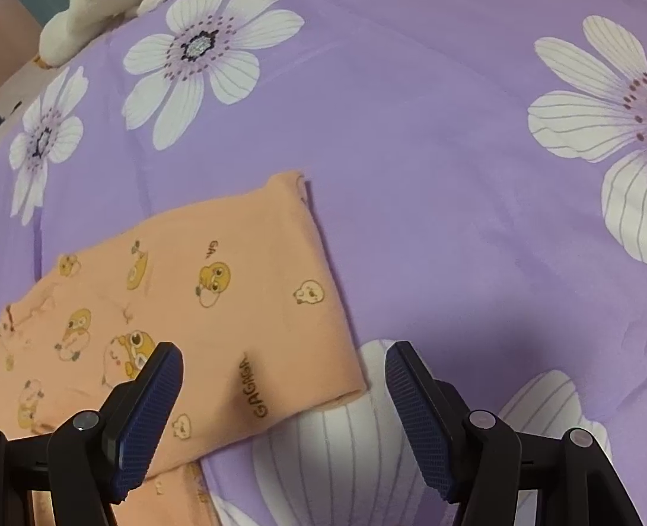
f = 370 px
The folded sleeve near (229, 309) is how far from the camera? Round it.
~19 centimeters.
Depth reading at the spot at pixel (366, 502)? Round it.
~13 centimeters.
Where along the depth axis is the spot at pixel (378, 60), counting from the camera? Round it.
~26 centimeters.
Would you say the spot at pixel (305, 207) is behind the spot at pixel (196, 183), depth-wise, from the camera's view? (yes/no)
No.
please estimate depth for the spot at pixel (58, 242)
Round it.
~31 centimeters.
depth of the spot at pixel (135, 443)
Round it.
~7 centimeters.
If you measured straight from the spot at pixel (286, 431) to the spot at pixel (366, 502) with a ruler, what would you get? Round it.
~5 centimeters.
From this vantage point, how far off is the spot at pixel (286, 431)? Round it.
~16 centimeters.
